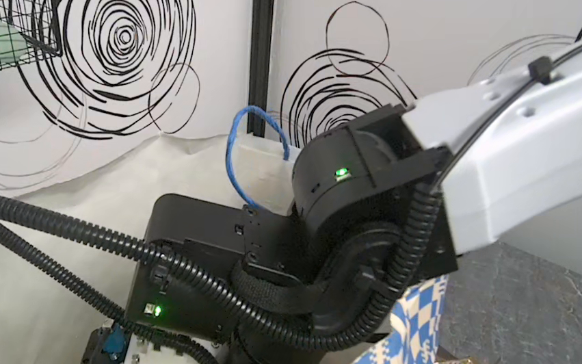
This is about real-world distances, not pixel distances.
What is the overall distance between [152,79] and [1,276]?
1.650 feet

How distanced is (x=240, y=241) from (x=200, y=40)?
647 mm

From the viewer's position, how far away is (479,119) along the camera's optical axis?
0.23m

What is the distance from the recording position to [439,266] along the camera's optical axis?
0.741ft

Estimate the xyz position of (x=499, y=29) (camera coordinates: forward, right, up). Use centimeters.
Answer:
(71.8, 28.6, 19.7)

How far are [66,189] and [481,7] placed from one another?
631 mm

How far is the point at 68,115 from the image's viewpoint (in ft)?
2.10

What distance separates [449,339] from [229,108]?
578 millimetres

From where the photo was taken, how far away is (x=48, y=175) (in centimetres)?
63.0

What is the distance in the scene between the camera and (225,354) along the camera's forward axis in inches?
11.65

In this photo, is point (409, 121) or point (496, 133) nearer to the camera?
point (496, 133)

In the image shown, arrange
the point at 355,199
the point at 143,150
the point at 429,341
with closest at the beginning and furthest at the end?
the point at 355,199, the point at 429,341, the point at 143,150

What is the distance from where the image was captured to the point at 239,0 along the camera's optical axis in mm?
862

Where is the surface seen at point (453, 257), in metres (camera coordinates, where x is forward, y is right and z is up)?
(0.224, 0.073, -0.034)

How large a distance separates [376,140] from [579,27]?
55.3 centimetres

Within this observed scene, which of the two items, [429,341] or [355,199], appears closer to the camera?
[355,199]

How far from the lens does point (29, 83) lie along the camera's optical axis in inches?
22.69

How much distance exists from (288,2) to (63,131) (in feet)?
1.57

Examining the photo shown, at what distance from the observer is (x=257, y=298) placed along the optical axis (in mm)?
233

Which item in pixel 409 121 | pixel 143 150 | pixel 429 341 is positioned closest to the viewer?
pixel 409 121

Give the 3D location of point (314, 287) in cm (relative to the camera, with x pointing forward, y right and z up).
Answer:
(23.5, 1.0, -5.1)

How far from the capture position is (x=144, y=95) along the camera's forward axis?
0.75 metres

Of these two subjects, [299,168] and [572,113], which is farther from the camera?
[299,168]
